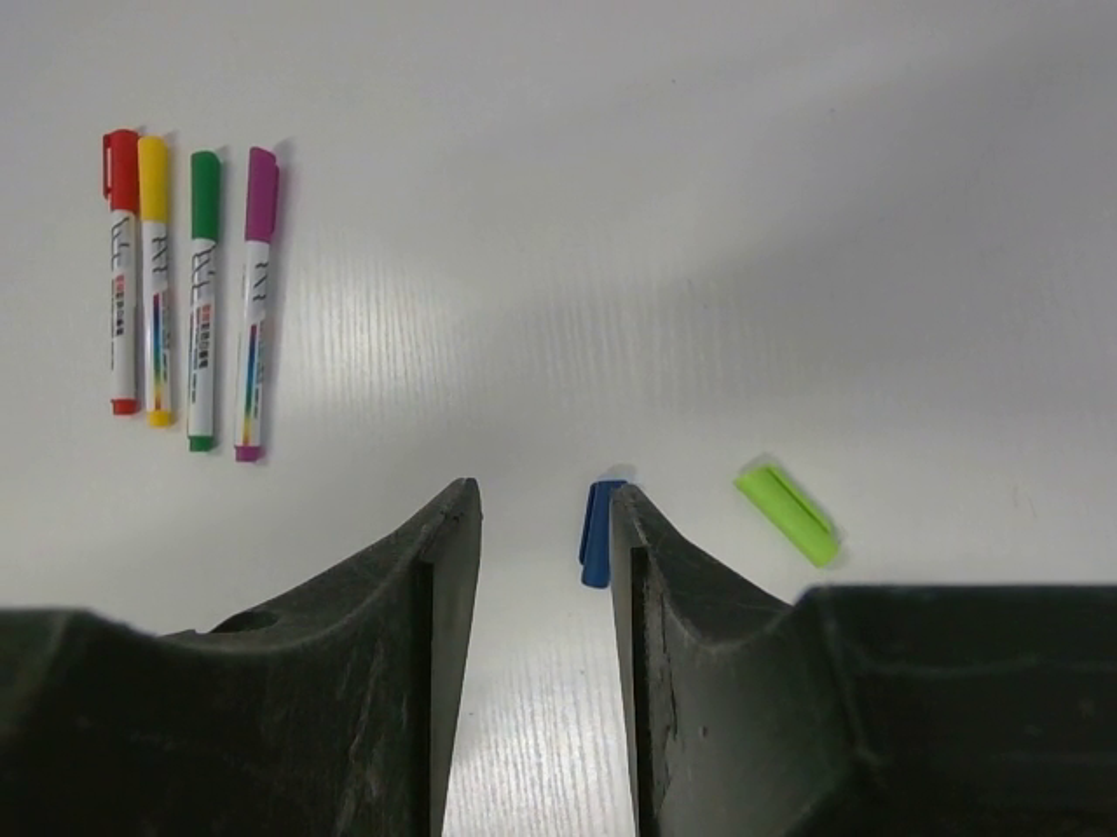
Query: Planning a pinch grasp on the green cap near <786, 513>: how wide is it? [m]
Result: 0.016 m
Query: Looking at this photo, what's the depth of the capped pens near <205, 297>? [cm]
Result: 31.7 cm or so.
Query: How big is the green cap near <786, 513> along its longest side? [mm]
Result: I'd guess 42 mm.
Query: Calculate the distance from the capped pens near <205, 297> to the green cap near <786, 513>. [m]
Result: They're about 0.272 m apart.
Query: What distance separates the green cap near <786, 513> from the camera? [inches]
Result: Maybe 9.4 in.
